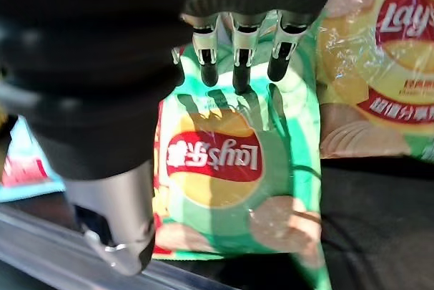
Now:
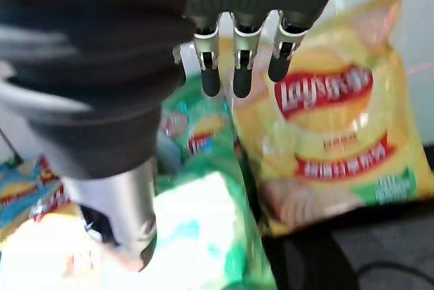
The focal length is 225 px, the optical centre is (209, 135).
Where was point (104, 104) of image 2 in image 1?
on the gripper
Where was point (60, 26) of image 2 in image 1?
on the gripper
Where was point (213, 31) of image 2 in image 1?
on the gripper
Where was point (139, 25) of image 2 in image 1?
on the gripper
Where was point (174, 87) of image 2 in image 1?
on the gripper
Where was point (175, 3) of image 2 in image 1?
on the gripper
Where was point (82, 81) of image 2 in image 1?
on the gripper
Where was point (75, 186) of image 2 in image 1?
on the gripper
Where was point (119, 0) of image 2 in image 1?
on the gripper
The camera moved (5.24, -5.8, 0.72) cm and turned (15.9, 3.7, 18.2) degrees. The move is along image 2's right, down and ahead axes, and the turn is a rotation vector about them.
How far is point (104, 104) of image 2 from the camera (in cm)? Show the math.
Same point in image 1: it moves with the camera, so can't triangulate
Depth by eye ≈ 4.9 cm
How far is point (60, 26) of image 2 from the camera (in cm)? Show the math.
Same point in image 1: it moves with the camera, so can't triangulate
Depth by eye ≈ 4.0 cm
